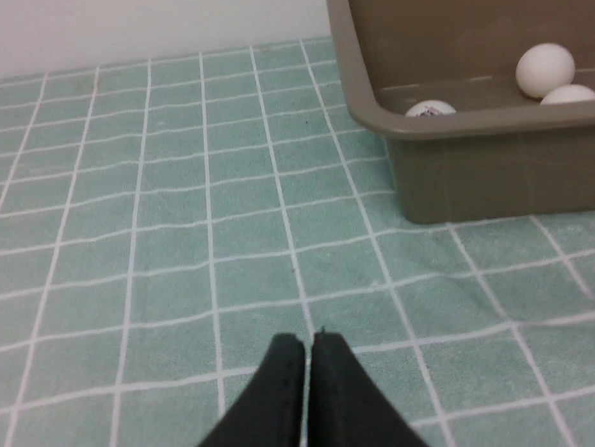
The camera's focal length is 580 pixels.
* **straight-line distance pixel 243,85 to pixel 67,145 (millimeters):** 153
* **camera-to-pixel 303,25 distance (millimeters):** 550
* **pixel 243,85 depth estimate (millimeters):** 499
* **sensor-to-pixel 146,239 distance (millimeters):** 352
